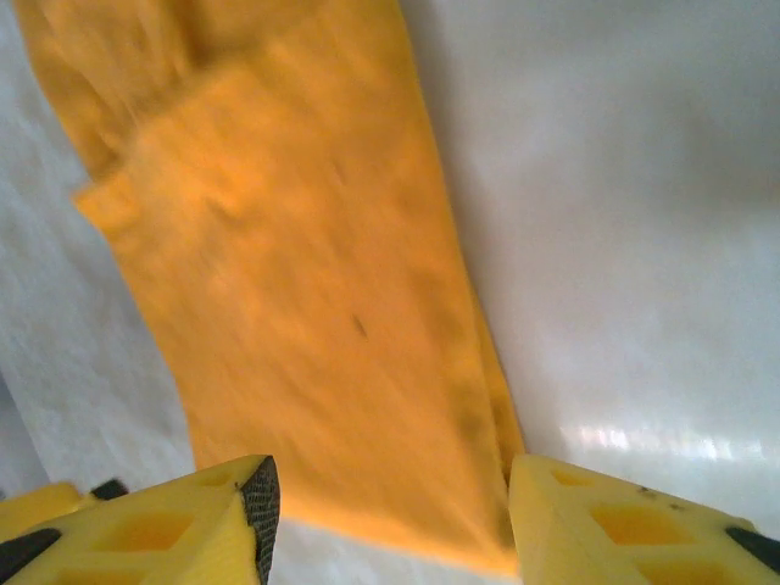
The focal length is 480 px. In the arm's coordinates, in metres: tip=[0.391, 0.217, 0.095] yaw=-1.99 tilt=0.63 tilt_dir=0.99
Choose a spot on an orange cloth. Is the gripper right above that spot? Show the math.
Orange cloth: pixel (250, 134)
Where the gripper would land: (540, 333)
Gap right in the image ≈ -0.111 m
Gap up in the image ≈ 0.061 m
Image right, in the arm's axes = (cos(yaw), sin(yaw)) = (cos(-1.99), sin(-1.99)) = (-0.407, -0.913)
Image up, in the arm's axes = (-sin(yaw), cos(yaw)) = (0.913, -0.407)
Move = gap right × image right + gap up × image up = -0.111 × (-0.407, -0.913) + 0.061 × (0.913, -0.407) = (0.101, 0.077) m
New position = tip + move = (0.391, 0.217) + (0.101, 0.077) = (0.492, 0.294) m
Distance to move = √(0.101² + 0.077²) = 0.127 m
Lined up (within 0.02 m)? 0.127 ≥ 0.02, so no
